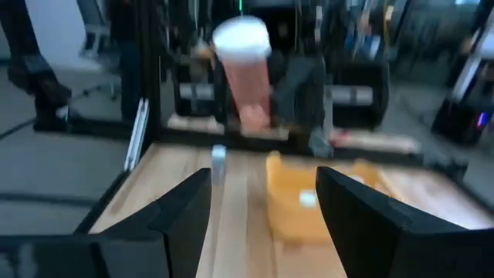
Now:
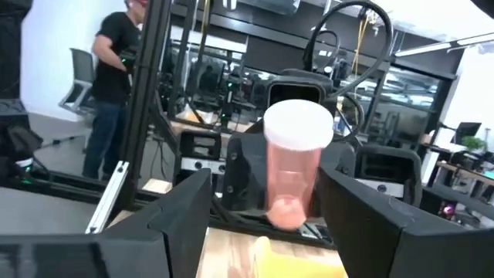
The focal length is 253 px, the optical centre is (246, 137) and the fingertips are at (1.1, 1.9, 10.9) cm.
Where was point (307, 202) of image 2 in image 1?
[267, 106]
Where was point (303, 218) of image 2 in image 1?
[267, 119]
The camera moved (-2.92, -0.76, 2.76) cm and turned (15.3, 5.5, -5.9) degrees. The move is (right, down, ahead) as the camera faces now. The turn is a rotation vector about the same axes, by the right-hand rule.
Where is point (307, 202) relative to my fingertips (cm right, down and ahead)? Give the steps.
In image 1: (267, 106)
Lens distortion: small
Without the rotation = (267, 106) rotated by (-15.3, -5.5, 5.9) degrees = (242, 175)
Shift in x = 242 - 307 = -65 px
Pixels from centre = 242 - 246 = -4 px
Depth = (focal length * move right - pixels from centre * move ahead) / shift = (253 * (-2.92) - (-4) * 2.76) / (-65) = (-738.76 - (-11.04)) / (-65) = -727.72 / (-65) = 11.2 cm
Right of the camera = (x - centre x) * depth / focal length = (307 - 246) * 11.2 / 253 = 2.7 cm
Down from the camera = (y - centre y) * depth / focal length = (202 - 137) * 11.2 / 253 = 2.9 cm
Offset = (right, down, depth) - fingertips = (2.7, 2.9, 11.2) - (1.1, 1.9, 10.9) = (1.6, 1.0, 0.3) cm
Between the fingers? maybe
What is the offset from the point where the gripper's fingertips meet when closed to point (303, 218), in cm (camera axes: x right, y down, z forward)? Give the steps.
In image 1: (267, 119)
Lens distortion: small
Without the rotation = (267, 119) rotated by (-15.3, -5.5, 5.9) degrees = (241, 188)
Shift in x = 241 - 303 = -62 px
Pixels from centre = 241 - 246 = -5 px
Depth = (focal length * move right - pixels from centre * move ahead) / shift = (253 * (-2.92) - (-5) * 2.76) / (-62) = (-738.76 - (-13.8)) / (-62) = -724.96 / (-62) = 11.7 cm
Right of the camera = (x - centre x) * depth / focal length = (303 - 246) * 11.7 / 253 = 2.6 cm
Down from the camera = (y - centre y) * depth / focal length = (218 - 137) * 11.7 / 253 = 3.7 cm
Offset = (right, down, depth) - fingertips = (2.6, 3.7, 11.7) - (1.1, 1.9, 10.9) = (1.5, 1.8, 0.8) cm
Between the fingers? no
